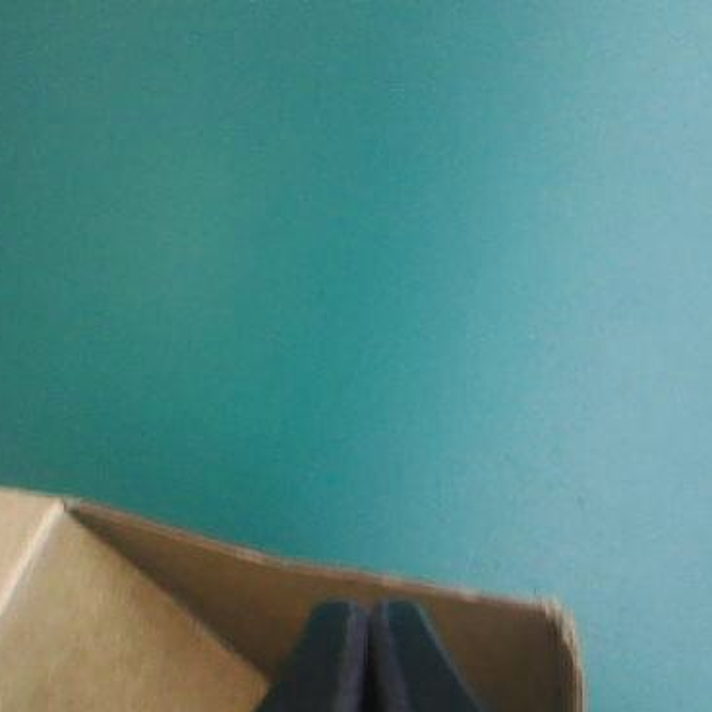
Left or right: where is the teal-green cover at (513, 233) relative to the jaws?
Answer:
right
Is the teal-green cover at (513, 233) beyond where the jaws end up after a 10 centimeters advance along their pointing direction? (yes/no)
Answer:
yes
